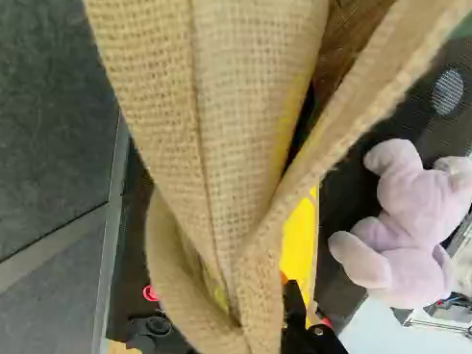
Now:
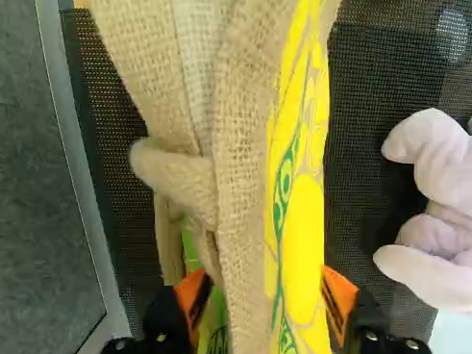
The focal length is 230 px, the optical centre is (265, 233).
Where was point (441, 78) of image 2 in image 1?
[426, 122]
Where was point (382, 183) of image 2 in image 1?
[355, 184]
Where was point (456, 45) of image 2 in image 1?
[447, 101]
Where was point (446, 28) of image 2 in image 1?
[444, 85]
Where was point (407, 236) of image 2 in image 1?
[357, 228]
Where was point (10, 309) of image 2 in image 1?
[56, 155]
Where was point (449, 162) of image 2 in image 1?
[401, 181]
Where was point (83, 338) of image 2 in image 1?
[87, 209]
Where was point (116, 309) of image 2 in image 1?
[115, 203]
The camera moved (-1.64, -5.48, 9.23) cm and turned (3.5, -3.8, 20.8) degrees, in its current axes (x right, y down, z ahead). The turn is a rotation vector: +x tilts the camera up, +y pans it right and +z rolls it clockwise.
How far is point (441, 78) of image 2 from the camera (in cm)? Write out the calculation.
Match in image 1: (426, 122)
Lens distortion: too large to triangulate
Depth by eye ~ 31.8 cm
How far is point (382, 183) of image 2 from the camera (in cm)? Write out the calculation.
Match in image 1: (355, 184)
Lens distortion: small
With the camera's turn undone = (355, 184) rotated by (-3.5, 3.8, -20.8) degrees = (350, 166)
Parallax in x = 350 - 382 = -32 px
Pixels from centre = 350 - 265 = 85 px
Depth = (focal length * move right - pixels from centre * move ahead) / parallax = (230 * (-1.64) - 85 * 9.23) / (-32) = (-377.2 - 784.55) / (-32) = -1161.75 / (-32) = 36.3 cm
